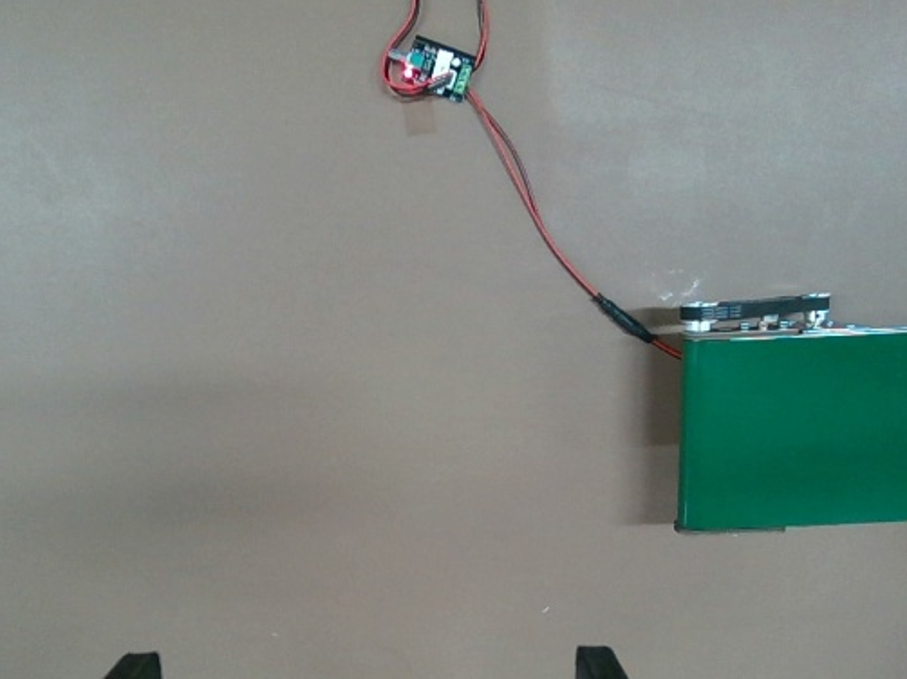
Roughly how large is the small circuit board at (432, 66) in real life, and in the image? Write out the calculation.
Real size ~ 5.1 cm
Edges: (405, 56), (468, 80)
Size in the image = sqrt((468 - 405)**2 + (80 - 56)**2) = 67 px
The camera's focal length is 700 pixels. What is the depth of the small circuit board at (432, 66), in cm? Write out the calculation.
Depth = focal length * real size / size in the image = 700 * 5.1 / 67 = 53.3 cm
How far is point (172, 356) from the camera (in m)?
0.59
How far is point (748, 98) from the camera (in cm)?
53.7
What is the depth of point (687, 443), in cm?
53.0
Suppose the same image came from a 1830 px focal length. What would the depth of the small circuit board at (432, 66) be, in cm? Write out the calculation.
Depth = focal length * real size / size in the image = 1830 * 5.1 / 67 = 139.3 cm
